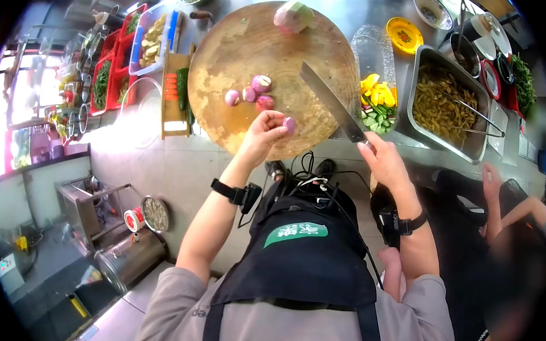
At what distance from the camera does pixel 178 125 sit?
580 millimetres

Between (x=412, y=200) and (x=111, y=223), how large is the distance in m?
2.945

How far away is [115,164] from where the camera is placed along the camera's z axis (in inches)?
71.63

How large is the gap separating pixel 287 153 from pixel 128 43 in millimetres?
971

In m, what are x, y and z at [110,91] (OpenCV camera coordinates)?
(-0.775, -0.378, 0.618)

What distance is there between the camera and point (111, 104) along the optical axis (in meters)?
0.628

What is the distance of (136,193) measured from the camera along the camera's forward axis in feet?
5.856

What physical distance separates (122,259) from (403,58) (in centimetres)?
235.1

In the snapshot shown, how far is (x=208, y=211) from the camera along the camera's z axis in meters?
0.349

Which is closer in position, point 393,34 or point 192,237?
point 192,237

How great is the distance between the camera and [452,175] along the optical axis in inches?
45.71

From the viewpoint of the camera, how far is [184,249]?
0.327m

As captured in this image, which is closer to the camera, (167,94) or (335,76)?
(335,76)

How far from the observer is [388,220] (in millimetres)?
353

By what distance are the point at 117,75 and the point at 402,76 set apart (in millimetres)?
1192

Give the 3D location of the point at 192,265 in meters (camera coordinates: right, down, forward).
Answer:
(-0.156, 0.182, 0.317)

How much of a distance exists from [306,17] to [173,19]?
1.644 ft

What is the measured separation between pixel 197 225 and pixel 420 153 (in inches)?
64.24

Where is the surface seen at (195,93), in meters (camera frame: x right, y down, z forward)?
(-0.226, -0.226, 0.498)

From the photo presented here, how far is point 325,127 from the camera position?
18.07 inches

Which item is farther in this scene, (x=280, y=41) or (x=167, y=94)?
(x=167, y=94)
